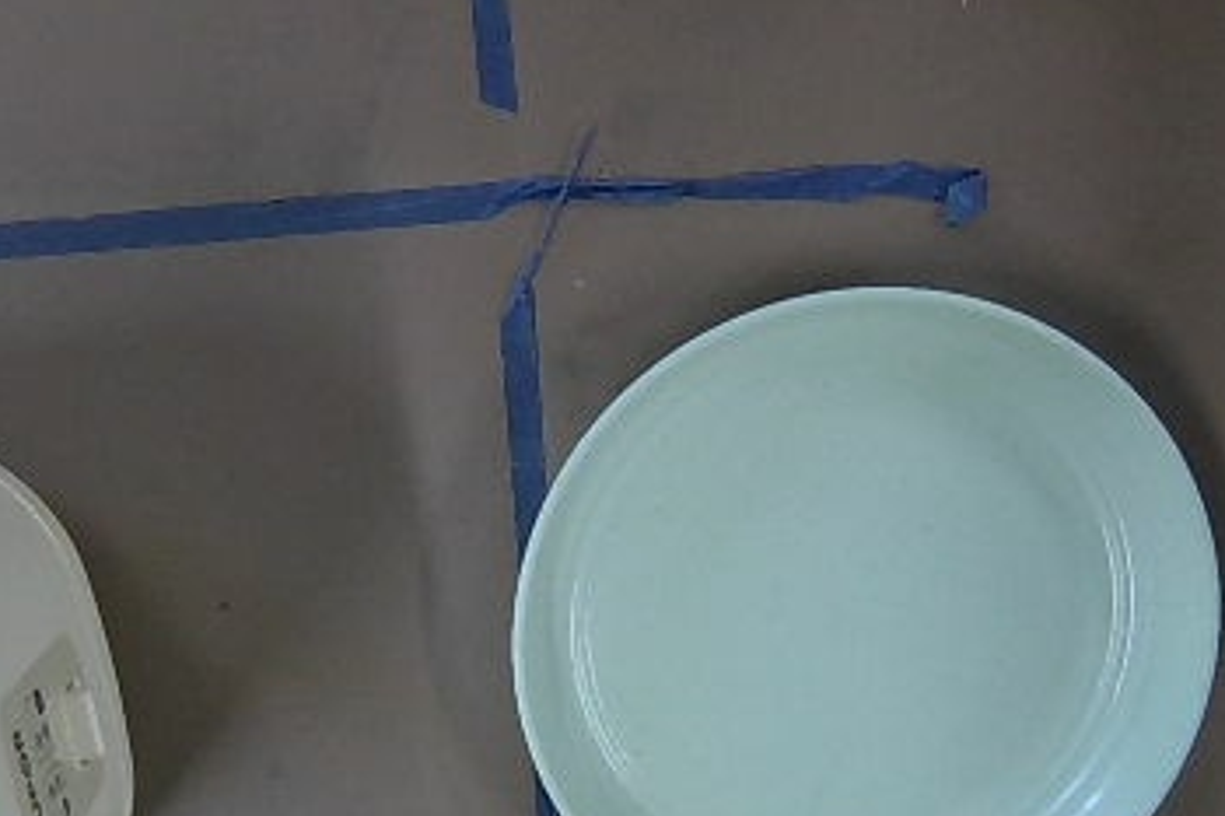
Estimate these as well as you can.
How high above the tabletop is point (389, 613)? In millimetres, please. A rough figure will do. around 0 mm
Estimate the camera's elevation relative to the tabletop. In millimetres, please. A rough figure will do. around 460 mm
